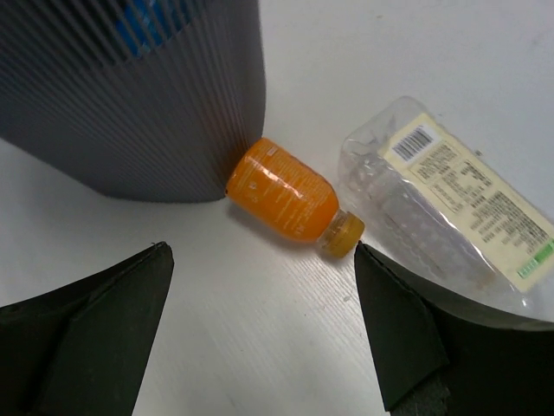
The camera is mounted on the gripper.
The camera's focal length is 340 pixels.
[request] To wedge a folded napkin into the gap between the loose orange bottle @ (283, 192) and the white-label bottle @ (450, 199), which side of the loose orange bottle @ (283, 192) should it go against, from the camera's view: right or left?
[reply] right
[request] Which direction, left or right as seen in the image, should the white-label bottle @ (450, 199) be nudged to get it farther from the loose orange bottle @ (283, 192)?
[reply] right
